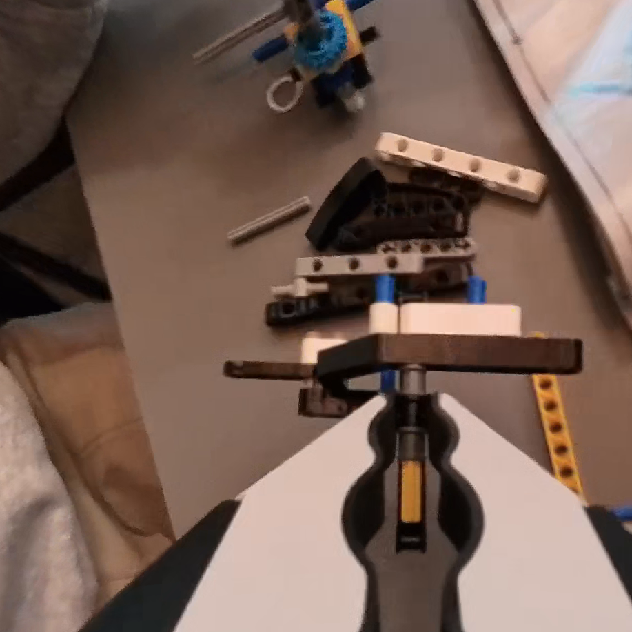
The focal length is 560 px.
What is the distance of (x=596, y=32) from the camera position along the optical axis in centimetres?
21.9

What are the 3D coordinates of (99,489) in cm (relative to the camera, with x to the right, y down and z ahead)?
(-12.1, 10.4, 32.7)

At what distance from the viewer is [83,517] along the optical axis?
0.982 ft

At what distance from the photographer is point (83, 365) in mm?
370

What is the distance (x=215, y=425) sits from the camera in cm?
24.5

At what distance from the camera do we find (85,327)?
1.292 ft

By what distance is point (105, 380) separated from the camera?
0.358 metres

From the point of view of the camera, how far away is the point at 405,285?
0.222 metres

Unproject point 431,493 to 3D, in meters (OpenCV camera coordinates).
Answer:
(0.042, 0.066, 0.191)

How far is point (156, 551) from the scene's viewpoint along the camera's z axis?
11.87 inches

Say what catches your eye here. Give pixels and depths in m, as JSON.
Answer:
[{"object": "black-and-white sub-assembly", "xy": [449, 349], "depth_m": 0.139}]
